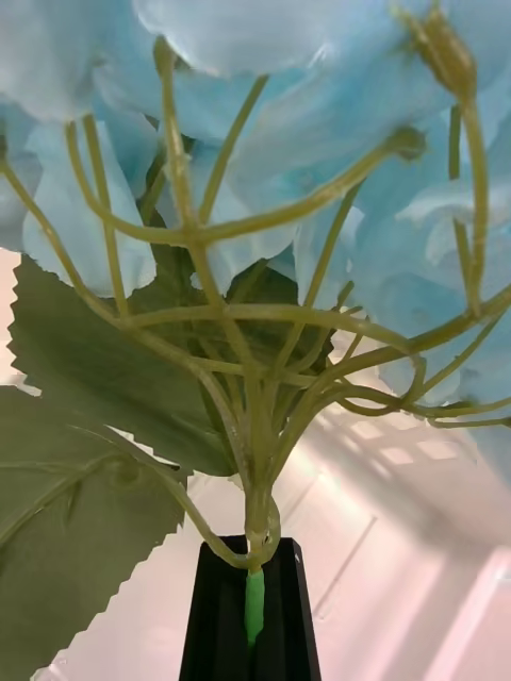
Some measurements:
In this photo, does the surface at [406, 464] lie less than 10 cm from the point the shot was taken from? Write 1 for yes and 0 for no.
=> 0
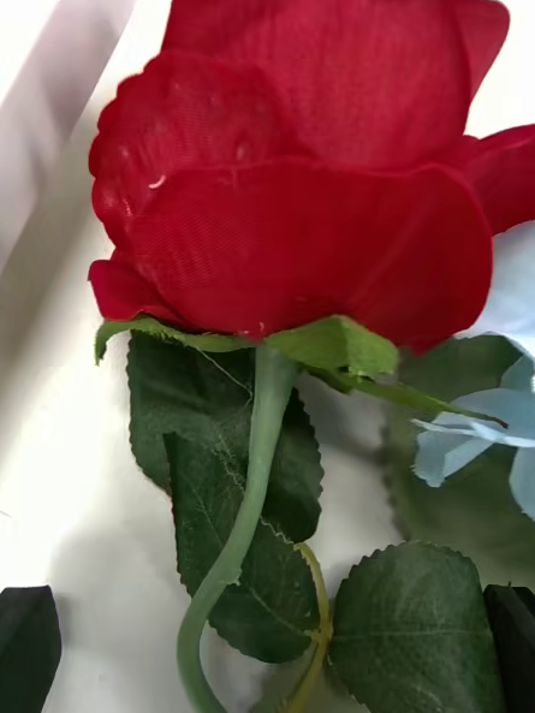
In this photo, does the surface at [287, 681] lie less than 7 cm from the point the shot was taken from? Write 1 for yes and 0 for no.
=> 0
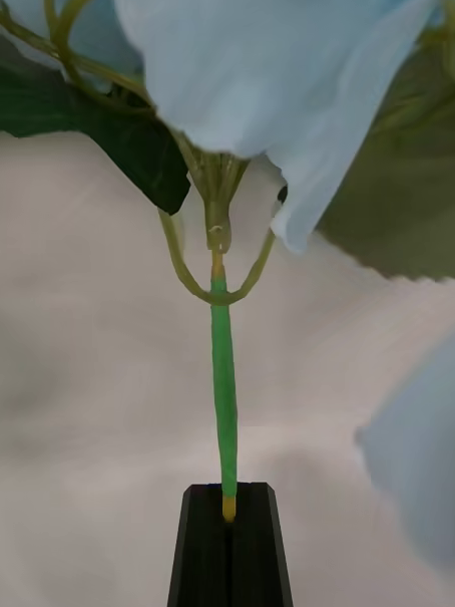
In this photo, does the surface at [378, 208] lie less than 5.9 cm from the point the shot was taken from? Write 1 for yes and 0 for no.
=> 0
